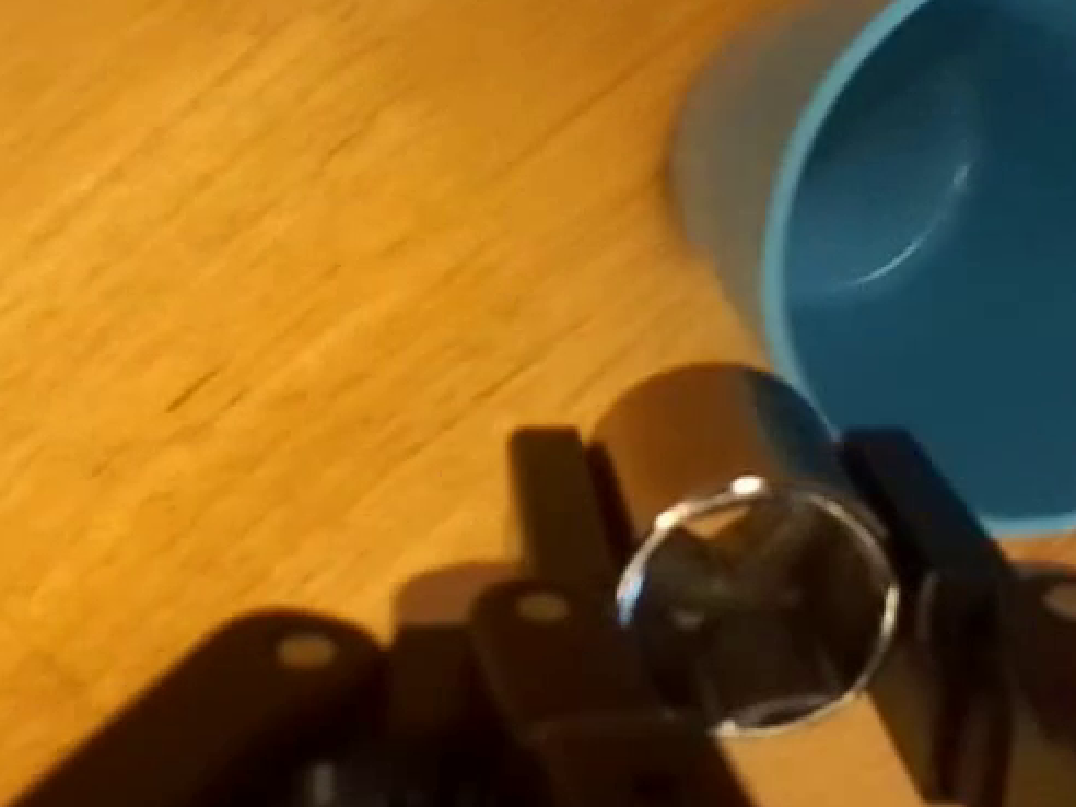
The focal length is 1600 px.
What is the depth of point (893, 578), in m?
0.15
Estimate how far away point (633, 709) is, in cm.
11.3
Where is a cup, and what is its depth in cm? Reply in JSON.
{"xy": [1011, 171], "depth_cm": 26.4}
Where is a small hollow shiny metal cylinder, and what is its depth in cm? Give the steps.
Position in the image: (757, 591)
Endpoints: (652, 377), (817, 715)
Apparent size = sqrt((817 - 652)^2 + (715 - 377)^2) = 376 px
True size: about 4.0 cm
Depth = focal length * true size / apparent size = 1600 * 4.0 / 376 = 17.0 cm
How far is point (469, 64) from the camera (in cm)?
26.8
